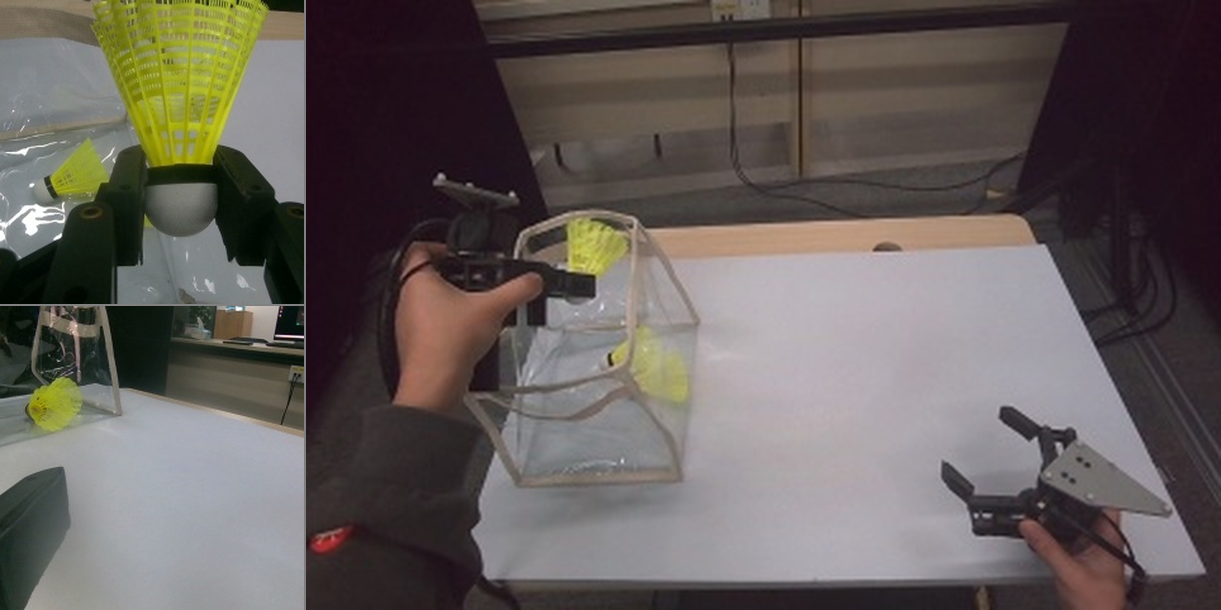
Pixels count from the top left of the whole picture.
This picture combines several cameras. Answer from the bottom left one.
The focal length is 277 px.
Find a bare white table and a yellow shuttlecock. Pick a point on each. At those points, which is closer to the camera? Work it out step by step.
Bare white table: pixel (210, 490), depth ≈ 28.3 cm
Yellow shuttlecock: pixel (54, 403), depth ≈ 41.5 cm
Compare the depths: 28.3 < 41.5
Answer: bare white table
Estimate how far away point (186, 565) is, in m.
0.192
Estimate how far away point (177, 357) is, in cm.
153.1
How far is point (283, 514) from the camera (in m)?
0.251
